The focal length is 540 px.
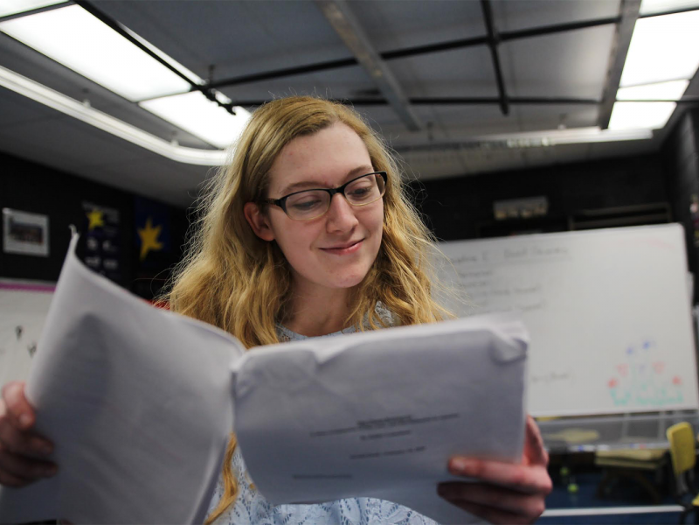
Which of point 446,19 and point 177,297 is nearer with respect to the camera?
point 177,297

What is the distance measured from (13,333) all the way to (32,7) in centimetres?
246

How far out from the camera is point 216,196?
130 centimetres

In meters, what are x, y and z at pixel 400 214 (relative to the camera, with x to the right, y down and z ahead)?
(0.11, -0.11, 1.20)

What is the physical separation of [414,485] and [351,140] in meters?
0.63

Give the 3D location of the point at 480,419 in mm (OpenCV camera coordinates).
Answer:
(123, 147, 508)

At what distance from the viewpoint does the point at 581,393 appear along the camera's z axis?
3685 millimetres

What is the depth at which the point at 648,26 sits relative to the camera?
2.83 m

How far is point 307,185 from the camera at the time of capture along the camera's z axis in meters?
0.94

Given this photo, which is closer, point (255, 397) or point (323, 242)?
point (255, 397)

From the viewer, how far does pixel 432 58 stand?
3.39 meters

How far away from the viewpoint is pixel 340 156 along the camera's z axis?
949mm

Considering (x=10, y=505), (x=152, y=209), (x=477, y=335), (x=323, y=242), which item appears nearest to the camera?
(x=477, y=335)

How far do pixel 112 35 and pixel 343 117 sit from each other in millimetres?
2184

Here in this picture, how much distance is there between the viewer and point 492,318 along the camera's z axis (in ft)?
1.60

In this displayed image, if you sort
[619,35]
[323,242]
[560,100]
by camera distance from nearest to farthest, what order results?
1. [323,242]
2. [619,35]
3. [560,100]

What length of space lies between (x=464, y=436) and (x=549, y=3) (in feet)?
9.62

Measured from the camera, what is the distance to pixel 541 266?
4.00 meters

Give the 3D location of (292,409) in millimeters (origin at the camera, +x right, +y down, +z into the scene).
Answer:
(-54, 139, 516)

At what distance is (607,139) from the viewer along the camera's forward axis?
14.1 feet

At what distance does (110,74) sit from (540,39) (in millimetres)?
2517

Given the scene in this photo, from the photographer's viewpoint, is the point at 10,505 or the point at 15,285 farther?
the point at 15,285

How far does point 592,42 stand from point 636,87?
649 millimetres
